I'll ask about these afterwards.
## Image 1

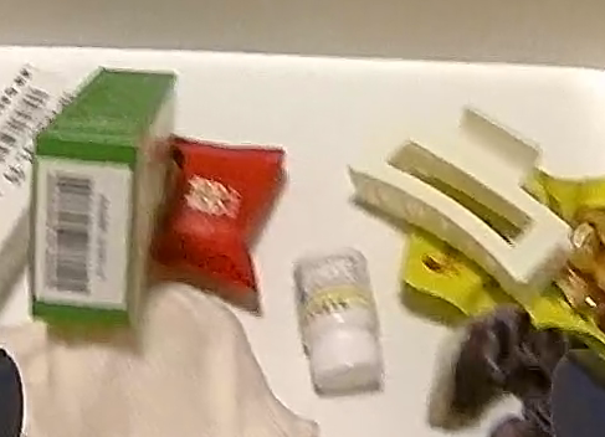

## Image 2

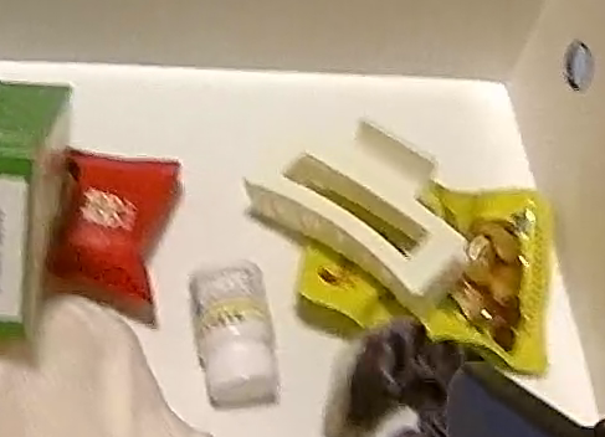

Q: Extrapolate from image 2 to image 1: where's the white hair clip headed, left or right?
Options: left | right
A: right
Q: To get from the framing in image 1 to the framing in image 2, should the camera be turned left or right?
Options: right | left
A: right
